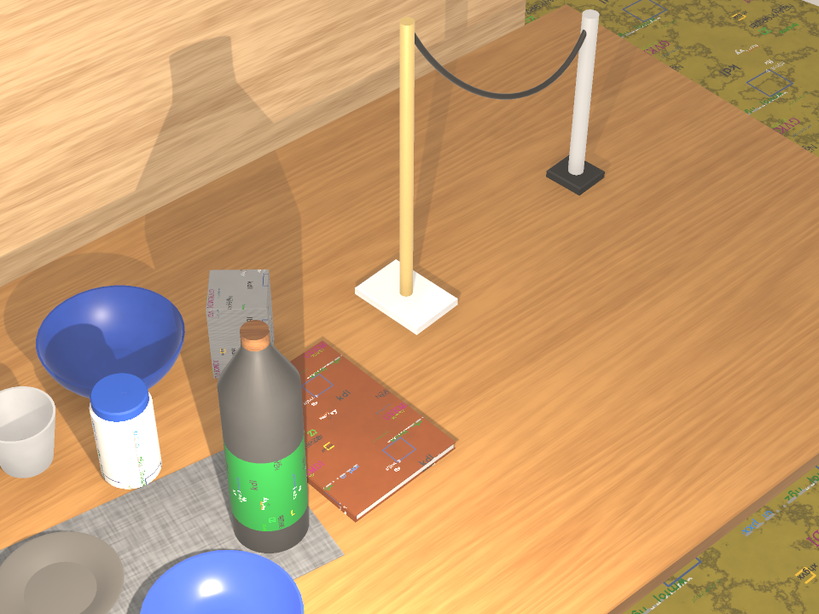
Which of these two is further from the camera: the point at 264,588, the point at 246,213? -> The point at 246,213
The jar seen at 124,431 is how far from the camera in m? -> ~1.8 meters
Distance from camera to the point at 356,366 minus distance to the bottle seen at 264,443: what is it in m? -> ~0.3 meters
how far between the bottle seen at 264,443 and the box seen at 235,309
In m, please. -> ~0.3 meters
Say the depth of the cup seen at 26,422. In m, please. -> ~1.9 meters
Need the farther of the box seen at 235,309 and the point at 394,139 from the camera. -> The point at 394,139
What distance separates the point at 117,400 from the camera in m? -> ~1.8 meters
